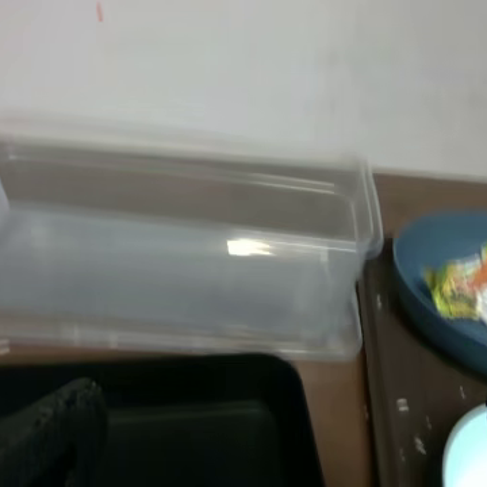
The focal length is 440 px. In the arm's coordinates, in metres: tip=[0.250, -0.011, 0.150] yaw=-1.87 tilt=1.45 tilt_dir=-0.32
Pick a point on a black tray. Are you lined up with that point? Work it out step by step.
Black tray: pixel (207, 413)
Where the gripper would land if it went straight down: below the image
Offset right in the image ≈ -0.032 m
Offset up in the image ≈ 0.110 m
Image right, in the arm's axes = (cos(yaw), sin(yaw)) = (cos(-1.87), sin(-1.87)) = (-0.295, -0.956)
Image up, in the arm's axes = (-sin(yaw), cos(yaw)) = (0.956, -0.295)
Move = offset right × image right + offset up × image up = -0.032 × (-0.295, -0.956) + 0.110 × (0.956, -0.295) = (0.115, -0.002) m
Goal = tip + move = (0.250, -0.011) + (0.115, -0.002) = (0.365, -0.013) m
Distance to move = √(0.115² + (-0.002)²) = 0.115 m
Lined up (within 0.02 m)? 0.115 ≥ 0.02, so no
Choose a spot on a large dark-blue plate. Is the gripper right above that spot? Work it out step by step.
Large dark-blue plate: pixel (445, 237)
Where the gripper would land if it went straight down: below the image
Offset right in the image ≈ 0.164 m
Offset up in the image ≈ 0.299 m
Image right, in the arm's axes = (cos(yaw), sin(yaw)) = (cos(-1.87), sin(-1.87)) = (-0.295, -0.956)
Image up, in the arm's axes = (-sin(yaw), cos(yaw)) = (0.956, -0.295)
Move = offset right × image right + offset up × image up = 0.164 × (-0.295, -0.956) + 0.299 × (0.956, -0.295) = (0.237, -0.245) m
Goal = tip + move = (0.250, -0.011) + (0.237, -0.245) = (0.487, -0.256) m
Distance to move = √(0.237² + (-0.245)²) = 0.341 m
Lined up (within 0.02 m)? 0.341 ≥ 0.02, so no
